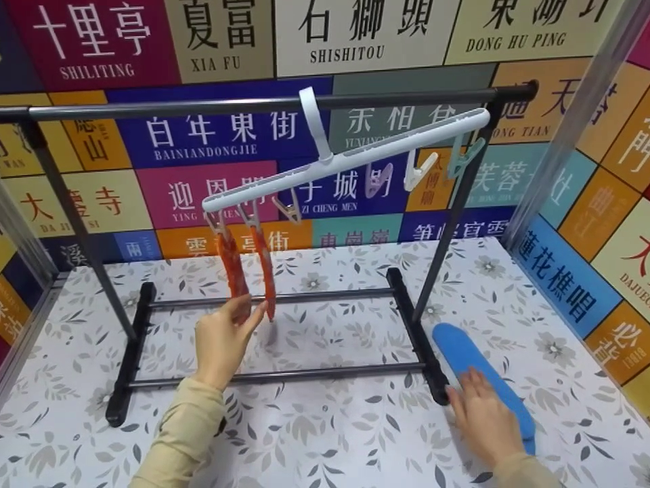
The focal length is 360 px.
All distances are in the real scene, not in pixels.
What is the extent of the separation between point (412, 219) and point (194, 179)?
0.555 meters

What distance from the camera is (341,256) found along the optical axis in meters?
0.937

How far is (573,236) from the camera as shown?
2.850 feet

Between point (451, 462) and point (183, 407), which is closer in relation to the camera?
point (183, 407)

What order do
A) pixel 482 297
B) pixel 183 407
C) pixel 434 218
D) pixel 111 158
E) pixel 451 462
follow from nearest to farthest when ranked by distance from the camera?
pixel 183 407
pixel 451 462
pixel 111 158
pixel 482 297
pixel 434 218

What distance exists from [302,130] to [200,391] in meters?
0.538

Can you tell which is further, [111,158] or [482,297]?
[482,297]

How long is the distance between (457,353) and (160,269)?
2.319ft

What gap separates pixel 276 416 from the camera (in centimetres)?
61.1

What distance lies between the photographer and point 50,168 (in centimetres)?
41.0

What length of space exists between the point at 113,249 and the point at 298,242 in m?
0.482

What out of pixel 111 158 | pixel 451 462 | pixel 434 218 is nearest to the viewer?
pixel 451 462

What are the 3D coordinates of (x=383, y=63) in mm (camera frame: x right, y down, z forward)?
(104, -329, 681)

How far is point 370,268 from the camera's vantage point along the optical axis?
0.913m

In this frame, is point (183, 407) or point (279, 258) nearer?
point (183, 407)

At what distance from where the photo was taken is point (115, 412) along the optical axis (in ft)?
1.850

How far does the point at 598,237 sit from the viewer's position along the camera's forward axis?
0.810 metres

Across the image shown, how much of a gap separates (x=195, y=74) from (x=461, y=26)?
47.4 cm

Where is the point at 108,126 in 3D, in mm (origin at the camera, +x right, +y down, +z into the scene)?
(-429, -234, 658)

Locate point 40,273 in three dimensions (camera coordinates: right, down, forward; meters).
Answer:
(-0.732, 0.075, 0.824)

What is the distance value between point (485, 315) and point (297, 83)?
0.620 m

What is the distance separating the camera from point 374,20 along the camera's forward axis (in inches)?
24.46

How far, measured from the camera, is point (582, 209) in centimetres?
84.2
